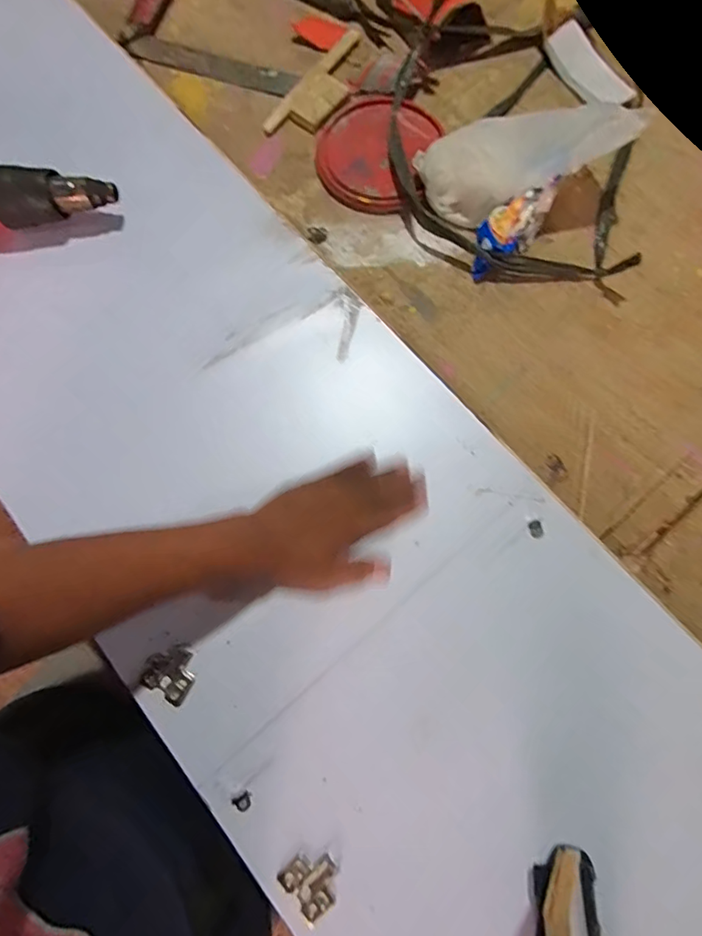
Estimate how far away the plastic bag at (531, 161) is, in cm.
58.4
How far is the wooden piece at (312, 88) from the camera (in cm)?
69.3
